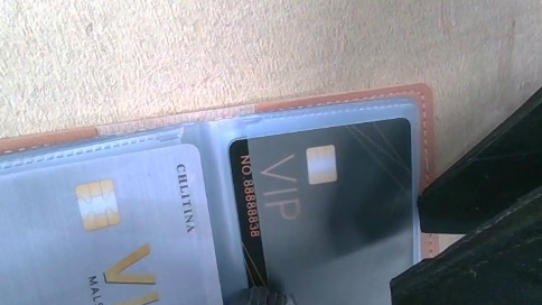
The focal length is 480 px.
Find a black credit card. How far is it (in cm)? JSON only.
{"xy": [320, 178], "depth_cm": 14.5}
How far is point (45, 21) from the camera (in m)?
0.118
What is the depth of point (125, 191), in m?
0.115
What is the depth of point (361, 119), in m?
0.145
